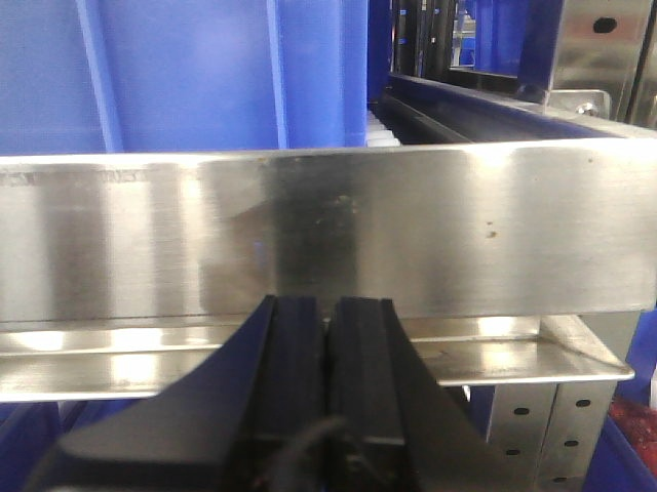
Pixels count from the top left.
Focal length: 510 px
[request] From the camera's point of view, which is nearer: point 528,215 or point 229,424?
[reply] point 229,424
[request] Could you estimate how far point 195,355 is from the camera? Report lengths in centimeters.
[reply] 21.7 centimeters
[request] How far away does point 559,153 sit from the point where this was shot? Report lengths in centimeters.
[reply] 19.2 centimeters
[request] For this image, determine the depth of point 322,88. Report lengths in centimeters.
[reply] 21.7 centimeters
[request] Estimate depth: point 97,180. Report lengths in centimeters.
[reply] 19.5 centimeters
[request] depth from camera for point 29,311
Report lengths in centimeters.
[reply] 20.8 centimeters
